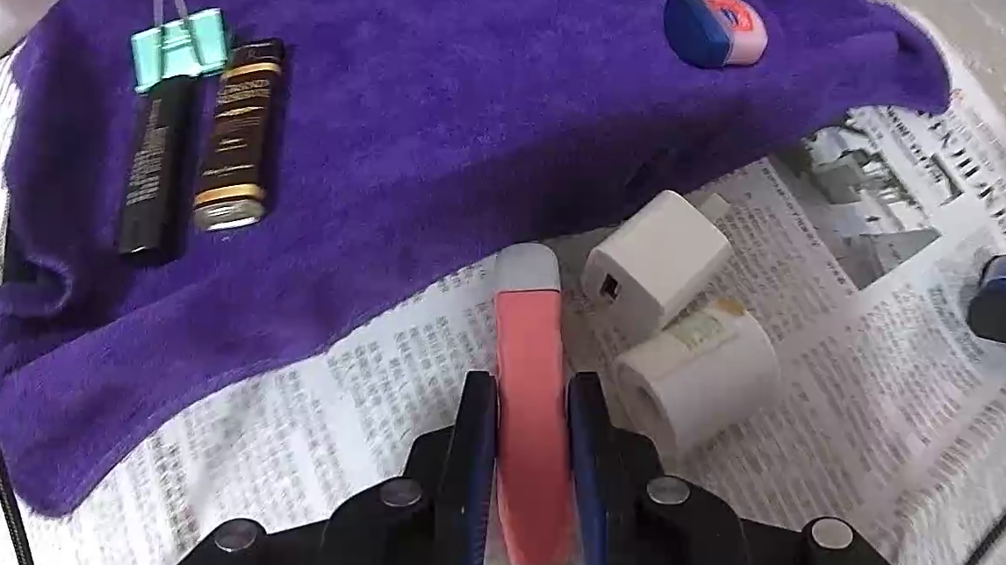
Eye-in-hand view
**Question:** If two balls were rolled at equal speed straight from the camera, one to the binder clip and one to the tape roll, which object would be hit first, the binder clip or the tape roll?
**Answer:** The tape roll

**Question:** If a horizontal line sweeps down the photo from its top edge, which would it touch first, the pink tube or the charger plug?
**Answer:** The charger plug

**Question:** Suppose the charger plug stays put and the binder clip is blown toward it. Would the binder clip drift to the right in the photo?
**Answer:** Yes

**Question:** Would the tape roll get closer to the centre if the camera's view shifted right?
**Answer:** Yes

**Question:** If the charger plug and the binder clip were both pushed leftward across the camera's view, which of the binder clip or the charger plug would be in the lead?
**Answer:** The binder clip

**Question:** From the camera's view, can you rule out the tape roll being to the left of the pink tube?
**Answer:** Yes

